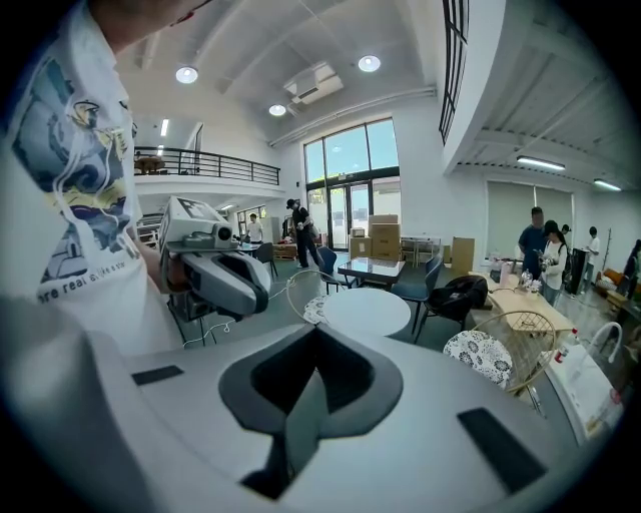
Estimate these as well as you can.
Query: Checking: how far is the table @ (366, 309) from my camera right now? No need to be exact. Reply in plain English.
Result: I'd estimate 0.8 m.
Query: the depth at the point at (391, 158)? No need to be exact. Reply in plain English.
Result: About 4.0 m.
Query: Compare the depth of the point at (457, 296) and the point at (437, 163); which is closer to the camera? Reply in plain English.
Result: The point at (457, 296) sits closer.
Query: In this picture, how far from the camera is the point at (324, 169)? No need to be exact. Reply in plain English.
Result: Depth: 5.4 m.
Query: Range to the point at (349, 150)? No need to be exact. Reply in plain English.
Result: Roughly 4.7 m.
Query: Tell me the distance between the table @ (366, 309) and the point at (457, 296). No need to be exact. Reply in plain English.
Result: I'd say 1.0 m.
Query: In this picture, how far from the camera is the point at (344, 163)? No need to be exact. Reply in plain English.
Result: That's 4.9 m.
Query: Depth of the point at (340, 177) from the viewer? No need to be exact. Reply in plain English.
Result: It's 5.1 m away.
